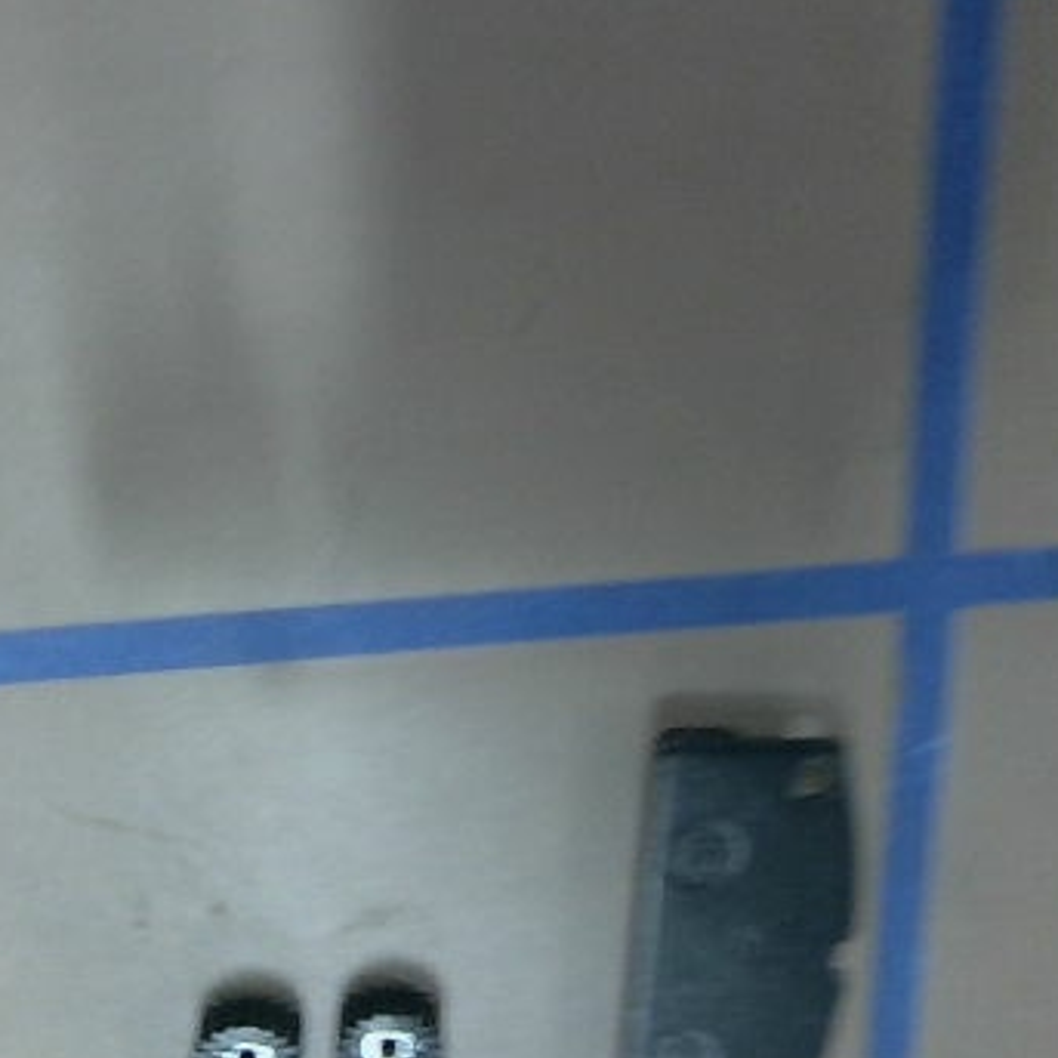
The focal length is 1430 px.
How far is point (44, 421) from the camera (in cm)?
23.9
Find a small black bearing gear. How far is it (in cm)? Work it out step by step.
Position in the image: (248, 1037)
Edge pixels: (192, 1054), (300, 1054)
Span in pixels = 300 − 192 = 108 px
Physical span ≈ 2.1 cm
Distance from the camera = focal length × physical span ÷ span in pixels = 1430 × 2.1 ÷ 108 = 27.8 cm
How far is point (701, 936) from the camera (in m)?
0.27
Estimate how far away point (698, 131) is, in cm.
22.6
